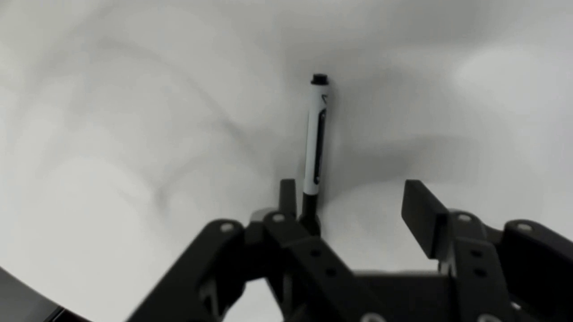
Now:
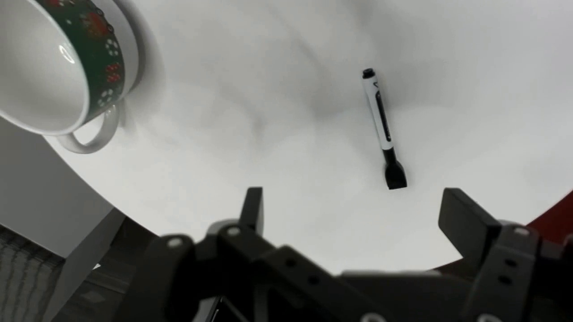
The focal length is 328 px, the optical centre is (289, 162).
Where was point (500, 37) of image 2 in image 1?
[498, 95]
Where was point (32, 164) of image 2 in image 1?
out of view
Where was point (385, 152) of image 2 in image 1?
[306, 198]
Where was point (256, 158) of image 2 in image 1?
[125, 149]
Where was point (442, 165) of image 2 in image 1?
[372, 240]
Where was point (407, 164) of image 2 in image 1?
[328, 224]
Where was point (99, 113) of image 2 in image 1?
out of view
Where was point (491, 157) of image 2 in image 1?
hidden
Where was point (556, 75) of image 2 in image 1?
[543, 169]
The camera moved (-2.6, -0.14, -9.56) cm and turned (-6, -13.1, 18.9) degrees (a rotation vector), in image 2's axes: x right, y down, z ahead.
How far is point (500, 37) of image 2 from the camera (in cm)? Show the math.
Match in image 1: (498, 95)
Lens distortion: small
Without the rotation = (498, 95) rotated by (6, 13.1, -18.9) degrees = (585, -54)
Parallax in y = -54 - 37 = -91 px
Pixels from centre = -54 - 162 = -216 px
Depth = (focal length * move down - pixels from centre * move ahead) / parallax = (328 * (-0.14) - (-216) * (-9.56)) / (-91) = (-45.92 - 2064.96) / (-91) = -2110.88 / (-91) = 23.2 cm
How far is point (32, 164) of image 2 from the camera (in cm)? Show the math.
Match in image 1: out of view, so can't triangulate
Depth by eye ~ 102.9 cm
